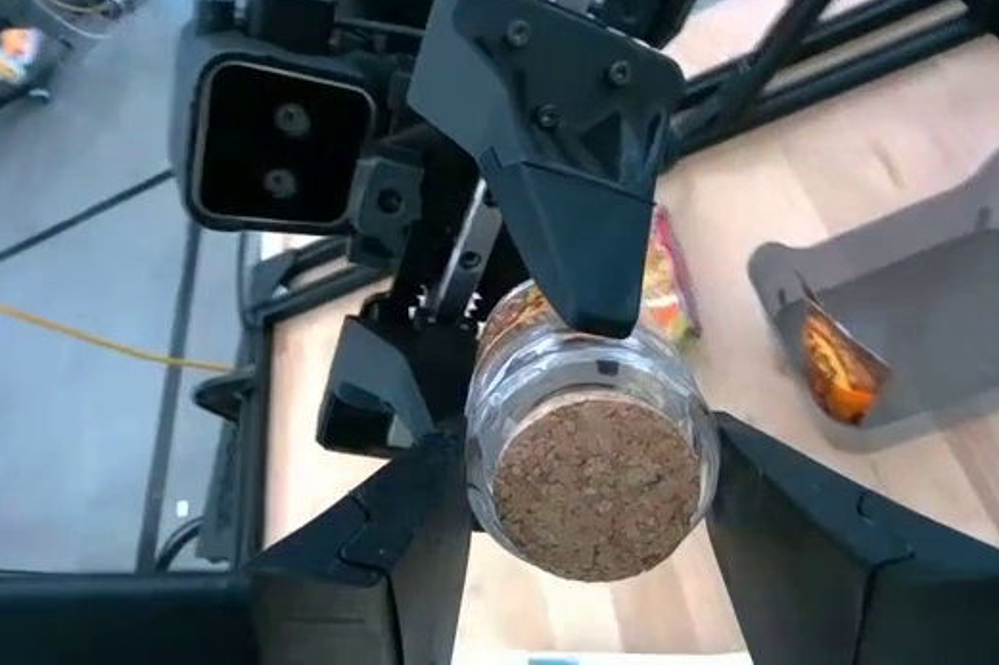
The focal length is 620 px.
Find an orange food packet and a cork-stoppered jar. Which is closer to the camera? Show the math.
Orange food packet: at (848, 370), depth ≈ 33.3 cm
Cork-stoppered jar: at (591, 437), depth ≈ 8.8 cm
Compare the depths: 8.8 < 33.3
Closer: cork-stoppered jar
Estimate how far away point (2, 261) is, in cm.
291.3
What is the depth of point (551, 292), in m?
0.102
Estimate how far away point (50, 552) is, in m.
1.892
